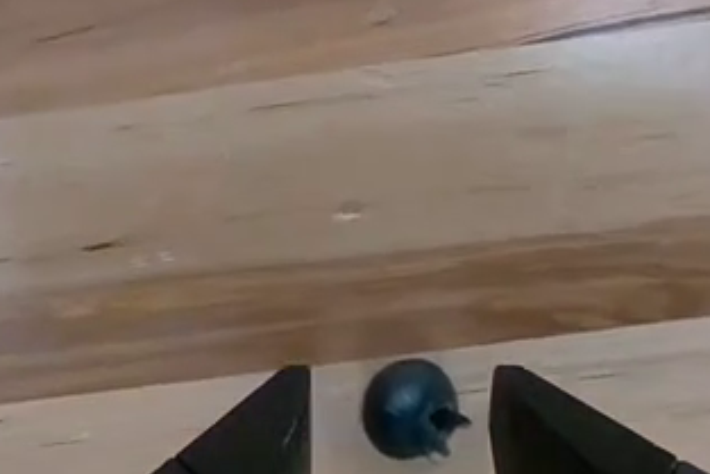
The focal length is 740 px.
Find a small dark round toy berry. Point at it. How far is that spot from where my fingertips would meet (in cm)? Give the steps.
Where the fingertips would meet: pixel (415, 404), depth ≈ 11.0 cm
Small dark round toy berry: pixel (411, 398), depth ≈ 11.4 cm
Ahead = object depth − fingertip depth = 11.4 − 11.0 = 0.4 cm
Right of the fingertips ≈ 0.0 cm
Down from the fingertips ≈ 0.0 cm
Distance = √(ahead² + right² + down²) = √(0.4² + 0.0² + 0.0²) = 0.4 cm
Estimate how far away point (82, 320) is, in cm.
11.2
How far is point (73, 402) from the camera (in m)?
0.12
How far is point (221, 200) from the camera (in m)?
0.10
